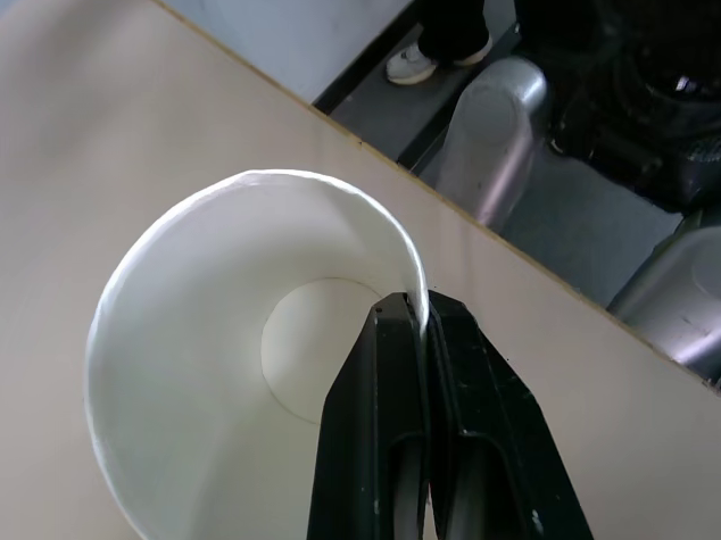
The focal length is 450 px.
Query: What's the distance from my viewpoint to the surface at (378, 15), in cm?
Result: The surface at (378, 15) sits about 101.6 cm away.
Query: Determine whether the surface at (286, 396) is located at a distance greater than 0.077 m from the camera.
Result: yep
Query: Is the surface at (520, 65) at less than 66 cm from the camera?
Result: yep
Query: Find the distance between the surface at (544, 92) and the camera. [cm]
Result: Maybe 35.9 cm.
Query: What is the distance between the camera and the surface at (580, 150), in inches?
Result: About 16.0 in.
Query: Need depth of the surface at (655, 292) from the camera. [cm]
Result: I'd estimate 40.0 cm.
